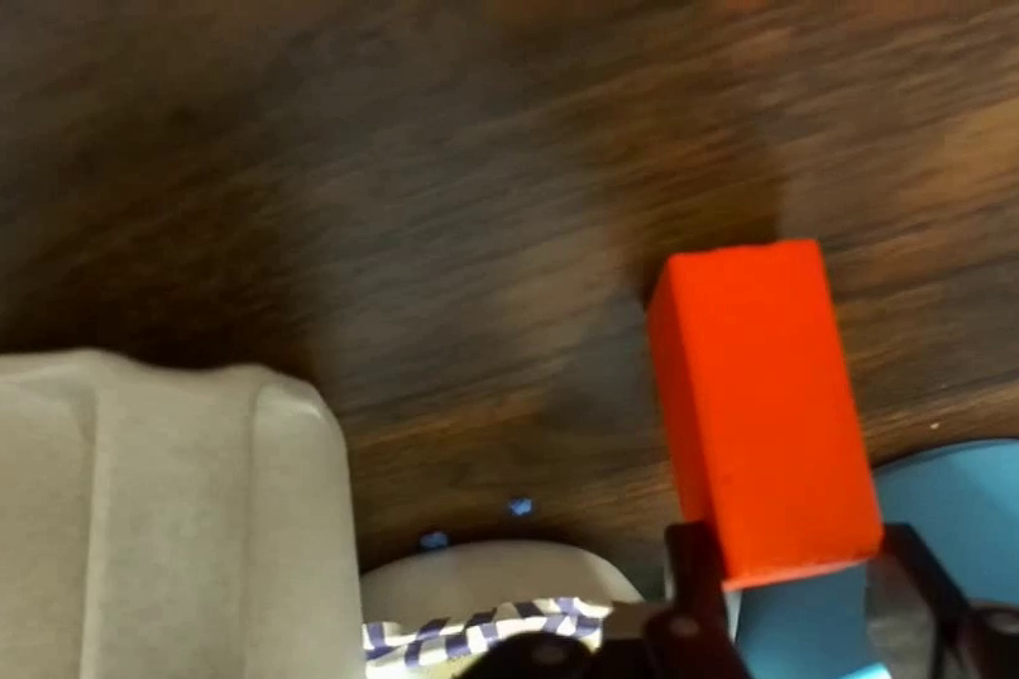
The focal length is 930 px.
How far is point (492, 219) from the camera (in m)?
0.17
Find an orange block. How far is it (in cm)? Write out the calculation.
Position in the image: (760, 419)
Edge pixels: (723, 250), (795, 578)
Size in the image = sqrt((795 - 723)^2 + (578 - 250)^2) = 336 px
Physical size ≈ 6.2 cm
Depth = focal length * physical size / size in the image = 930 * 6.2 / 336 = 17.2 cm
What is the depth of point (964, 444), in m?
0.29
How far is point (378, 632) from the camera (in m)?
0.22
